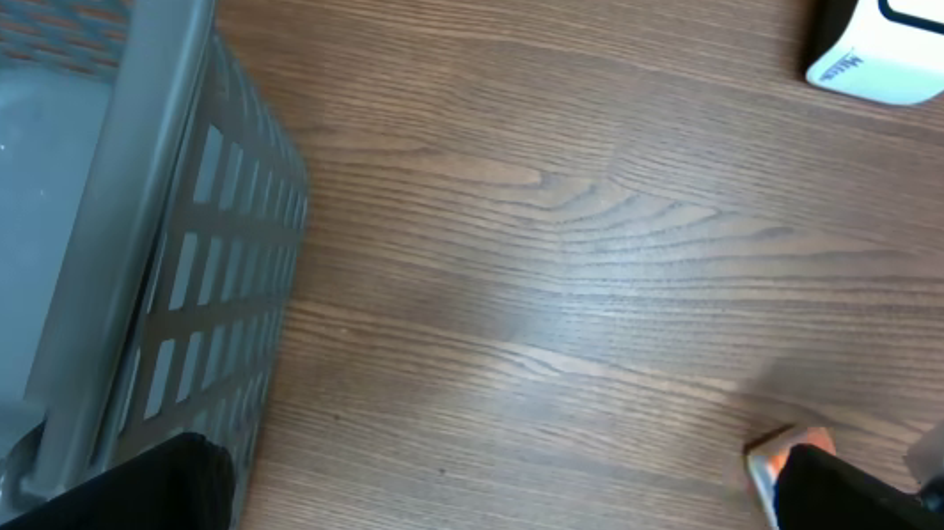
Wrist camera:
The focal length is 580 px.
In the left-right direction, the grey plastic basket at x=118, y=174 is displaced from the claw by 7.6 cm to the left.
The approach depth from the fingertips to the grey plastic basket at x=118, y=174 is about 4.1 cm.
According to the wrist camera, the grey plastic basket at x=118, y=174 sits relative to the claw's center line at 3.8 cm up.
